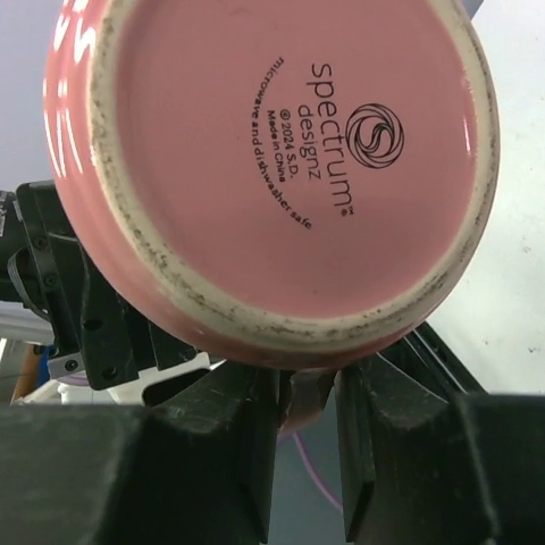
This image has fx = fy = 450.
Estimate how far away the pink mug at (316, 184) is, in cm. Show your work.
Real size ~ 8.4 cm
Opposite edges: (57, 184), (495, 184)
Size in the image = 495 - 57 = 438 px
Depth = focal length * real size / size in the image = 450 * 8.4 / 438 = 8.6 cm
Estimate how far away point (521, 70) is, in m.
0.520
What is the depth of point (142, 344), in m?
0.222
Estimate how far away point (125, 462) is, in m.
0.036
